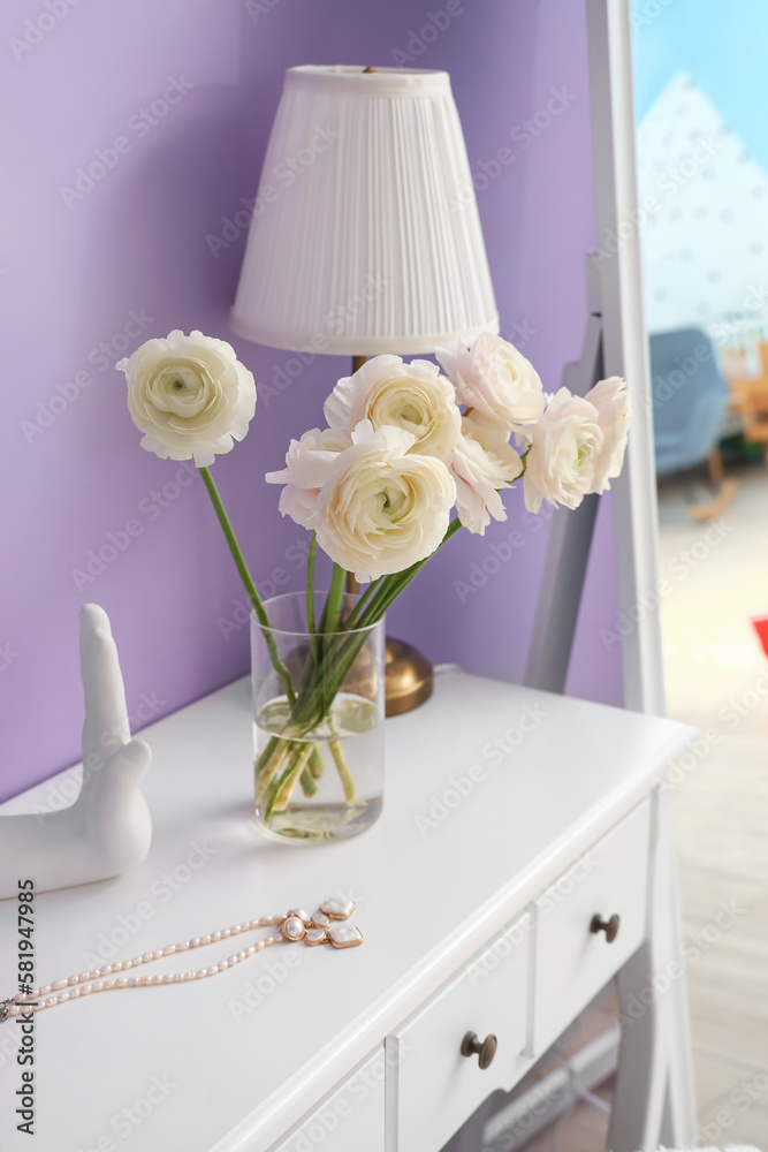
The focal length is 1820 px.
**Question:** Before I go further, how long is the clear glass vase, in mm?
**Answer:** 156 millimeters.

**Question:** Before I go further, how long is the table lamp, in mm?
**Answer:** 429 millimeters.

**Question:** Looking at the green flower stem at (249,583), how wide is it, in mm?
**Answer:** 6 millimeters.

**Question:** If I'm looking through this camera, how far away is the bouquet of white flowers, in mm?
**Answer:** 992 millimeters.

